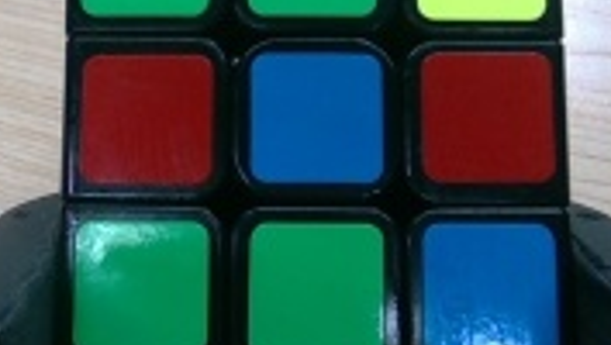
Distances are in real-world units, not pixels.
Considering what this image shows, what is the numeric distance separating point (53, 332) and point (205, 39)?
3.6 cm

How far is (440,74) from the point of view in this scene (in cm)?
8.3

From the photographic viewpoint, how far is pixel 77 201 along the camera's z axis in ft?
0.261

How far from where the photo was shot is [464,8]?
3.29 inches

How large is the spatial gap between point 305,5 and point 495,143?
0.025 meters

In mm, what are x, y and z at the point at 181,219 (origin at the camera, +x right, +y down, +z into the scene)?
(-13, 5, 79)

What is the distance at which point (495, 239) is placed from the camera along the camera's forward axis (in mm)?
81

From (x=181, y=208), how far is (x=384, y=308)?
0.94 inches

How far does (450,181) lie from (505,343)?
0.018m

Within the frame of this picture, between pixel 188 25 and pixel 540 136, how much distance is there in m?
0.040

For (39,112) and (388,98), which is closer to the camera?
(388,98)

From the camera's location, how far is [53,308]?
0.254 ft

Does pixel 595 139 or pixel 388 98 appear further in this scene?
pixel 595 139

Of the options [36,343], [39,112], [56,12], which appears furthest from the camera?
[56,12]

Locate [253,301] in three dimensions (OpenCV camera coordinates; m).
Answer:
(-0.006, 0.014, 0.078)

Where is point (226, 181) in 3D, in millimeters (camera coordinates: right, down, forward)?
(-9, 1, 80)

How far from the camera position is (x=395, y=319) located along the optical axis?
7.9 centimetres

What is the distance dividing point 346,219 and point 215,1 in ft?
0.091

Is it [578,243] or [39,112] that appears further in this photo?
[39,112]

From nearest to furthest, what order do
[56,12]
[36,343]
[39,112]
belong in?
[36,343], [39,112], [56,12]

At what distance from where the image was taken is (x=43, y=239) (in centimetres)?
7.9

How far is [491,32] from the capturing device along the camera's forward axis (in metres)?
0.084

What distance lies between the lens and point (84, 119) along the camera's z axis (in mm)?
80
